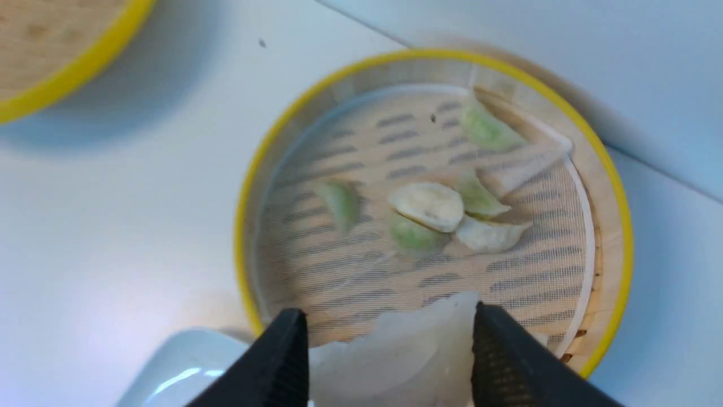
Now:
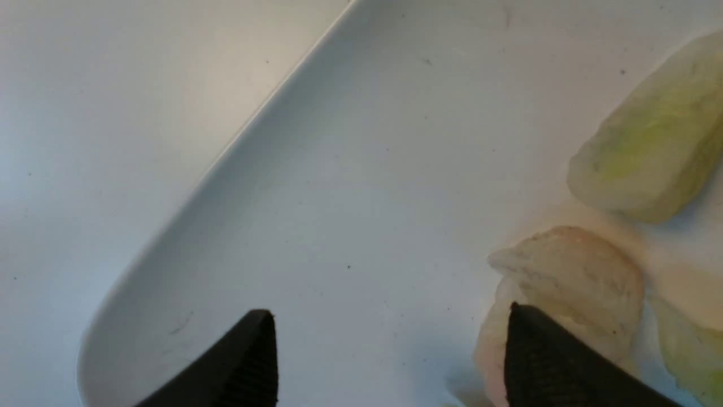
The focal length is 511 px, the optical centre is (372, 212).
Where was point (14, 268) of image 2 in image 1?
out of view
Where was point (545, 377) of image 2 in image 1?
on the gripper
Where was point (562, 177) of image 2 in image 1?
out of view
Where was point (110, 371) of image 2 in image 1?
out of view
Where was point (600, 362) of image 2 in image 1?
on the gripper
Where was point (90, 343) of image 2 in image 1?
out of view
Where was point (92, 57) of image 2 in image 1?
out of view
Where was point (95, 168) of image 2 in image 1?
out of view
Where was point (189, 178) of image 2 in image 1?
out of view
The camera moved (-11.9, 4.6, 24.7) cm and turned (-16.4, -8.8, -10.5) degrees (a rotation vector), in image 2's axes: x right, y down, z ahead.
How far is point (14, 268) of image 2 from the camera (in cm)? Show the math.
Same point in image 1: out of view, so can't triangulate
Estimated depth ~ 21.5 cm
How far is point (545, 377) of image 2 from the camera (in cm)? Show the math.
Same point in image 1: it moves with the camera, so can't triangulate
Estimated depth ~ 9.4 cm
